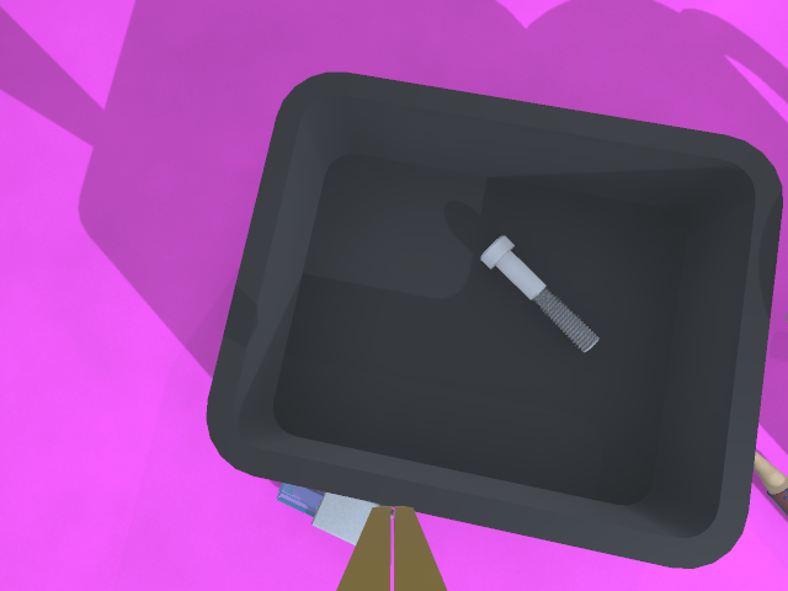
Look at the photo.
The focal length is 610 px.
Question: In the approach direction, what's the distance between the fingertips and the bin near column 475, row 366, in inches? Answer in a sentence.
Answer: Looking down the gripper's axis, the fingertips are behind the bin near column 475, row 366 by 3.3 inches.

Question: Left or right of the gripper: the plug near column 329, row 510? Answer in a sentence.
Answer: For alignment with the plug near column 329, row 510, the direction of travel is left.

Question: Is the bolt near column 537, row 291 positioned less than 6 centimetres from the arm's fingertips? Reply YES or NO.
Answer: NO.

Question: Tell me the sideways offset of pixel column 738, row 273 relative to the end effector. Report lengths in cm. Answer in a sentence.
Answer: The arm's lateral step to align the jaws with pixel column 738, row 273 is 10.3 centimetres right.

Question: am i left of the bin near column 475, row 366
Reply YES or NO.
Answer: YES.

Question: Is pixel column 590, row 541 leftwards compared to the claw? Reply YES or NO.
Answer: NO.

